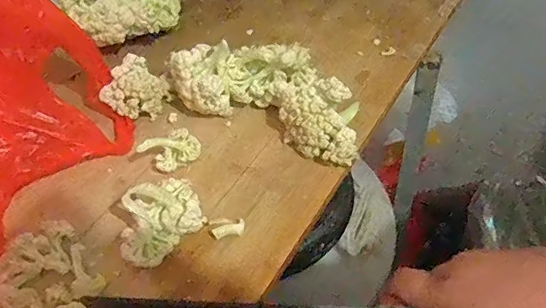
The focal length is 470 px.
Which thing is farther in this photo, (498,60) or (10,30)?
(498,60)

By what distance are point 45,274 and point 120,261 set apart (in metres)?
0.069

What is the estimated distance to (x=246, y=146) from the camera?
1.838 feet

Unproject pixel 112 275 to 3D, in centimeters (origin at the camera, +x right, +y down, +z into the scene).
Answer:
(-15.5, 11.7, 45.2)

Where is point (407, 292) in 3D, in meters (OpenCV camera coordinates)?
(0.088, 0.090, 0.304)

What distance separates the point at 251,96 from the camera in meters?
0.578

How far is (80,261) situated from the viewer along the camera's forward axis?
1.519ft

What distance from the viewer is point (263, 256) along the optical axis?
464mm

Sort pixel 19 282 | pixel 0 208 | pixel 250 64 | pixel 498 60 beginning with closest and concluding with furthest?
1. pixel 19 282
2. pixel 0 208
3. pixel 250 64
4. pixel 498 60

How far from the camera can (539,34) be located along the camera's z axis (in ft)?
2.620

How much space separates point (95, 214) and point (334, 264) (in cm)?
29.2

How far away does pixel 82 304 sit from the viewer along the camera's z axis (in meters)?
0.420

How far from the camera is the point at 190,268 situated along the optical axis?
45.5 cm

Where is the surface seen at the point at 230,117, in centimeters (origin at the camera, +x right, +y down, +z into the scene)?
(-5.3, -4.5, 58.5)

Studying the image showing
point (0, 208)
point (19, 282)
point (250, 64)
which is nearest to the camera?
point (19, 282)

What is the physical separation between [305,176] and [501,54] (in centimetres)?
55.3

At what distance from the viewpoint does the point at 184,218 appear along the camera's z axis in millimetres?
462

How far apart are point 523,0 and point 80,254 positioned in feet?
2.503

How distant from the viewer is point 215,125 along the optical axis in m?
0.581

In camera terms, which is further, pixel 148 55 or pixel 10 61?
pixel 148 55

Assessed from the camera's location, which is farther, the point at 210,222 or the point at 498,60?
the point at 498,60

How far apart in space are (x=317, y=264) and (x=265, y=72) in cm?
24.5

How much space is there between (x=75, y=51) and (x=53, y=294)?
0.285 metres
